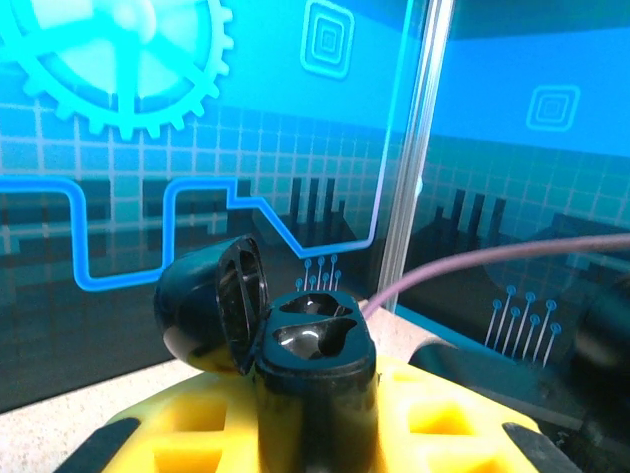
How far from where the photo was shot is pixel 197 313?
69 mm

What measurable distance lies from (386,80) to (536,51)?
10.66 inches

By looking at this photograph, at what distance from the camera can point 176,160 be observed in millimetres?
550

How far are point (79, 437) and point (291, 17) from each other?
65.2 cm

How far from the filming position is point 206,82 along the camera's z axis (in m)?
0.550

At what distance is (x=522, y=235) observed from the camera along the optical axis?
74.1 cm

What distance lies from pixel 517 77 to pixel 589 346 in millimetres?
699

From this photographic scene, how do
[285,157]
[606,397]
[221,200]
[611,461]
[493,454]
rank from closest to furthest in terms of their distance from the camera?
[493,454], [611,461], [606,397], [221,200], [285,157]

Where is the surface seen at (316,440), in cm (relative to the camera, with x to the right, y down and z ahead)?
(0.0, 3.4, 6.5)

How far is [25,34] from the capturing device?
406 mm

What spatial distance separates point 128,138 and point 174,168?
0.072 m

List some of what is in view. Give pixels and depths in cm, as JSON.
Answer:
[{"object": "black charging case", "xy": [314, 387], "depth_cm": 6.3}]

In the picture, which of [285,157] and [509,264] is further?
[509,264]

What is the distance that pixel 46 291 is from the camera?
0.481 m

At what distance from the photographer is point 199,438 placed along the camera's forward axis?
6.2 centimetres

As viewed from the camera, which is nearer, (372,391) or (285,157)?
(372,391)

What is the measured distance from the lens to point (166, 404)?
0.071m

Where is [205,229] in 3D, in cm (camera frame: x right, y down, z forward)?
(-17.2, -1.1, 61.0)
